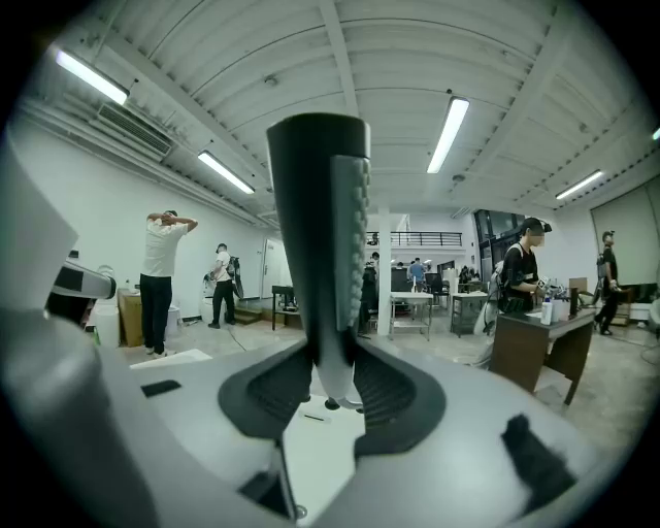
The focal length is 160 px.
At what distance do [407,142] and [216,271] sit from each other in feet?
12.981

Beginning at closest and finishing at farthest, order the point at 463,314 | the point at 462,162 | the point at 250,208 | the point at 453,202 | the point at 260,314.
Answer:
the point at 462,162 → the point at 463,314 → the point at 453,202 → the point at 260,314 → the point at 250,208

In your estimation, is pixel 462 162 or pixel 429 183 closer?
pixel 462 162

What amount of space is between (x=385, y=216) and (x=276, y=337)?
3.137 meters

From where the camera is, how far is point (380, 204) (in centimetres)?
312.1

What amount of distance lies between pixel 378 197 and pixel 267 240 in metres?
3.965

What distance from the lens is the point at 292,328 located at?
305.4 centimetres

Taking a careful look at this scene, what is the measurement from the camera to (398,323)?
8.836ft

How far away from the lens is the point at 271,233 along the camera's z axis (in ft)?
17.778

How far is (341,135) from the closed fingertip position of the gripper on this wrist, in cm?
11.4

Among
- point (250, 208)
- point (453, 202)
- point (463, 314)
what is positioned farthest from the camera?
point (250, 208)

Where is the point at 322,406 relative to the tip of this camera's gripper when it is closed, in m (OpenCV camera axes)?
(-0.032, 0.435, 0.309)

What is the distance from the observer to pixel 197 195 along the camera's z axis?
2.497 m

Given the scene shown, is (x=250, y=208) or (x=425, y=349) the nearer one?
(x=425, y=349)

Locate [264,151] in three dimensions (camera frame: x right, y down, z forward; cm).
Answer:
(-110.1, -178.6, 204.9)

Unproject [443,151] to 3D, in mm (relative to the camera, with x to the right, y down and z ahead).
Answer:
(1372, -1395, 1445)

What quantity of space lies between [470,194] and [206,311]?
247.72 inches

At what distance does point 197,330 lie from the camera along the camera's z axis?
7.141ft

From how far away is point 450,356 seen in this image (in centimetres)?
169.1

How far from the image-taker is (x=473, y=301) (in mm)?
2269

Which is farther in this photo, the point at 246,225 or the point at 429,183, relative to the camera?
the point at 246,225

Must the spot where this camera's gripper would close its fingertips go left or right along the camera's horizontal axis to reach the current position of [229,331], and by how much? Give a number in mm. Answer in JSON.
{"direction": "left", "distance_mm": 1937}

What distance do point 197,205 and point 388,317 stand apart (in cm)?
471.2

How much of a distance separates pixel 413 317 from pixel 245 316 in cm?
370.5

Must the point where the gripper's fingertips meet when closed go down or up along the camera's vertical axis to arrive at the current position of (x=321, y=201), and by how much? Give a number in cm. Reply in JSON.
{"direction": "up", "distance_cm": 7.1}

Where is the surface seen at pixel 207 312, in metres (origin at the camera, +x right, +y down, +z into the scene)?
(-2.654, 1.055, 2.680)

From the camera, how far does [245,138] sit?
1732mm
